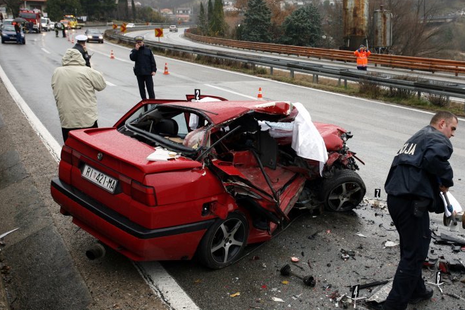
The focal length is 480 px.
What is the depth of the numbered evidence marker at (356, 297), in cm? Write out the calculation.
Opposite edges: (356, 284), (353, 308)
Actual span across the line of sight ≈ 20.0 cm
Apparent span = √((356 - 353)² + (308 - 284)²) = 24 px
Distance from the camera = focal length × actual span / apparent span = 480 × 20.0 / 24 = 400.0 cm
